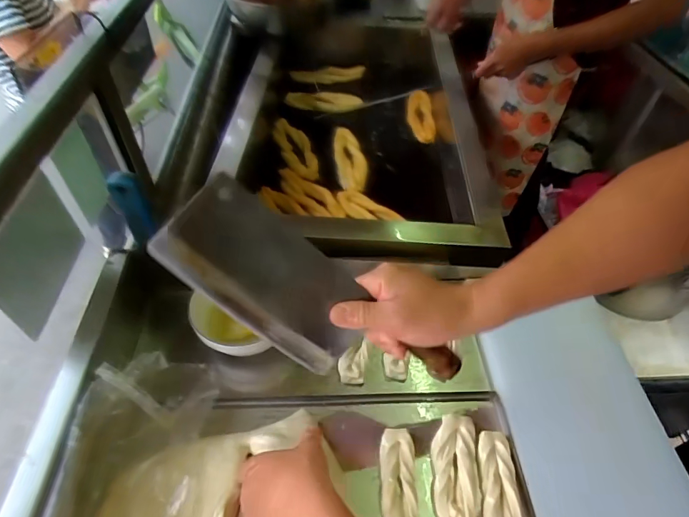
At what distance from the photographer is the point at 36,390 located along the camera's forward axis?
169.0 centimetres

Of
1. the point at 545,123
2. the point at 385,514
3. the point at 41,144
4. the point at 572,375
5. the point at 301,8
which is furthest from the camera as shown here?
the point at 301,8

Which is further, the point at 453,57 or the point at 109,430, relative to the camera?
the point at 453,57

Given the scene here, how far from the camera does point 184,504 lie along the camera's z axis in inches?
16.20

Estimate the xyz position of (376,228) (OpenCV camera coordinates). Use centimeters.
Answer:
(5.8, -5.3, 75.6)

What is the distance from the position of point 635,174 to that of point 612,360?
0.321 meters

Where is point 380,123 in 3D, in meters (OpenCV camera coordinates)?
(0.105, -0.395, 1.239)

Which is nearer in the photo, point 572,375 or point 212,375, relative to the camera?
point 212,375

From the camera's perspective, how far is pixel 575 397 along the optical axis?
57.3 cm

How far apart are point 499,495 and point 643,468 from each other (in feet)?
0.753

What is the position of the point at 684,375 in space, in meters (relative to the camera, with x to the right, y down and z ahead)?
(0.820, 0.283, 1.019)

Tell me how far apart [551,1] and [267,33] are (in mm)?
750

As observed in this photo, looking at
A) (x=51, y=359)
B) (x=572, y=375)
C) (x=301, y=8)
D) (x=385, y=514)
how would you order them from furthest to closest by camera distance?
(x=51, y=359) → (x=301, y=8) → (x=572, y=375) → (x=385, y=514)

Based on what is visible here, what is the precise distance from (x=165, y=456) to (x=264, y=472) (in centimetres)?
13.8

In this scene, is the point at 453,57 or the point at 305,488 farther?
the point at 453,57

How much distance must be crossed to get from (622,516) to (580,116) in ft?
4.880

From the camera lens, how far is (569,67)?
1.019m

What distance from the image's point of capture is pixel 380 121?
1239 millimetres

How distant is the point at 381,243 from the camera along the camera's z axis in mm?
745

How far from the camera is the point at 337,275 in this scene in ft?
1.209

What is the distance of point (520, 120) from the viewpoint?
43.57 inches

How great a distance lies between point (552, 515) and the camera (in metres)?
0.528

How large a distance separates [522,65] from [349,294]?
879 mm
